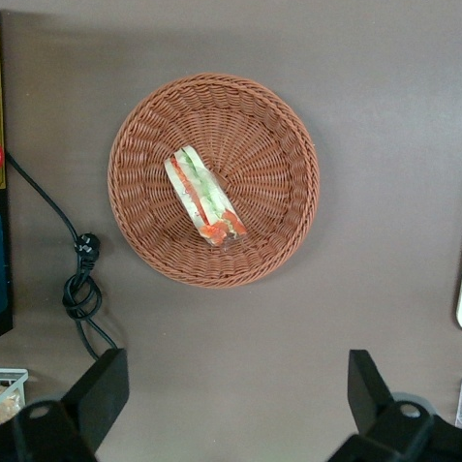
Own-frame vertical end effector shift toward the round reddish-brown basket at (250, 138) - Up.
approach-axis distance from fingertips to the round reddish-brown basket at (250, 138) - 0.409 m.
